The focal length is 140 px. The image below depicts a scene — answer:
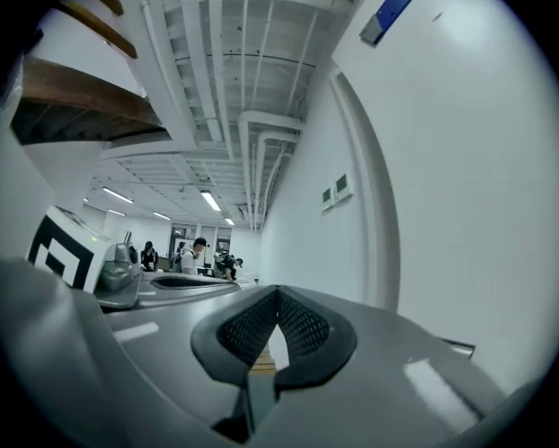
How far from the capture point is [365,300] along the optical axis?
0.937 ft

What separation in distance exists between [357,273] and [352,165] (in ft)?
1.077

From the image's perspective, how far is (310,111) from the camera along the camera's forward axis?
2.457 feet

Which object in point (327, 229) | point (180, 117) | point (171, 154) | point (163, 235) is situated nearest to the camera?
point (327, 229)

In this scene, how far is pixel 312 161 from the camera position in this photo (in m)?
0.726

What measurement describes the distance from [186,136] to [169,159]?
620mm

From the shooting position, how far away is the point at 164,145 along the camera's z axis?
1.130 meters

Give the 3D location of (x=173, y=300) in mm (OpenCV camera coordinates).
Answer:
(-84, 61, 83)

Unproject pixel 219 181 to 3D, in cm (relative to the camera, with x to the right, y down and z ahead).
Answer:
(-114.1, -81.2, 239.4)

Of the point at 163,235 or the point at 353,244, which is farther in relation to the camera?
the point at 163,235

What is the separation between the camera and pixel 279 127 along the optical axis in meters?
0.996

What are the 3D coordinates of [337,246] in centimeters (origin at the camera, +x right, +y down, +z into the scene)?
(20.2, 7.7, 44.8)

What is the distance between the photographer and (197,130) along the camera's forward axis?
119.6 cm

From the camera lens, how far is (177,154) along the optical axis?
129.1 cm

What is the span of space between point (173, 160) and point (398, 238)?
2257mm

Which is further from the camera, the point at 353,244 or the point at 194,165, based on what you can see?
the point at 194,165

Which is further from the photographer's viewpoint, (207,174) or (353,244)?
(207,174)

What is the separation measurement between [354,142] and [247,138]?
983 mm

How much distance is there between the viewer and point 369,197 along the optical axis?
0.967 feet

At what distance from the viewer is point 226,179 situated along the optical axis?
92.06 inches

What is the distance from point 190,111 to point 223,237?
3325mm

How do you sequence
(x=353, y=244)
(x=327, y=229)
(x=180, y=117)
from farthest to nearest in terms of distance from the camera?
(x=180, y=117)
(x=327, y=229)
(x=353, y=244)

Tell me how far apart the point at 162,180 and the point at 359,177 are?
3.224m
